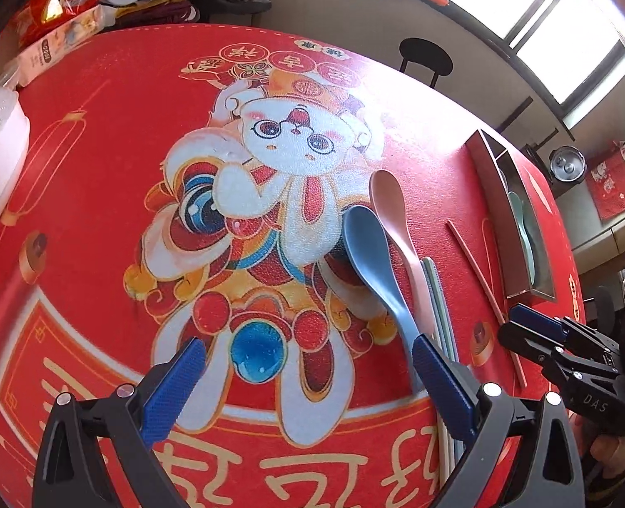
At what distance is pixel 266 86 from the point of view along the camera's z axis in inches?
9.90

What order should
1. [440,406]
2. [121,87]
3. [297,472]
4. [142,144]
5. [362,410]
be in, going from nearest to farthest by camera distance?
[440,406] → [297,472] → [362,410] → [142,144] → [121,87]

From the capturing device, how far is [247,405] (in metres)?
0.13

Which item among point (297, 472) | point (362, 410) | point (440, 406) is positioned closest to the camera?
point (440, 406)

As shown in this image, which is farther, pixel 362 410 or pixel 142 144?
pixel 142 144

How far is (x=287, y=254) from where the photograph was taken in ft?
0.58

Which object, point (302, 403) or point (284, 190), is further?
point (284, 190)

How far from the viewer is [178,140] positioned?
0.19 meters

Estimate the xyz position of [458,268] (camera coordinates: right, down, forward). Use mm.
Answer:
(144, 13, 224)

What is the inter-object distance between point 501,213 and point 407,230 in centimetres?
17.5

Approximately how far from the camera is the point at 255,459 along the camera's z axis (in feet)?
0.39

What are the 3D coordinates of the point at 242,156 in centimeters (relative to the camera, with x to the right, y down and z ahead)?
(-5.8, -8.3, 20.0)

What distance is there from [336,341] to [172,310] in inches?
4.28

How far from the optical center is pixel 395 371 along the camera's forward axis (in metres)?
0.17

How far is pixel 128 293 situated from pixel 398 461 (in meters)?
0.23

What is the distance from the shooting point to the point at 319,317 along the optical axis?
0.17 metres

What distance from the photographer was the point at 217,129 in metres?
0.20

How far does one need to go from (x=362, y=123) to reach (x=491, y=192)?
0.20 metres

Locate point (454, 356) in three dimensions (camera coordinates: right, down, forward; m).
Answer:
(0.120, 0.085, 0.179)

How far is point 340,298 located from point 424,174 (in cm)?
18.6

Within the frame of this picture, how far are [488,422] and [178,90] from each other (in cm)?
34.8

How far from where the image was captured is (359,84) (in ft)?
1.03

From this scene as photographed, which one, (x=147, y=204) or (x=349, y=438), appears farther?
(x=147, y=204)
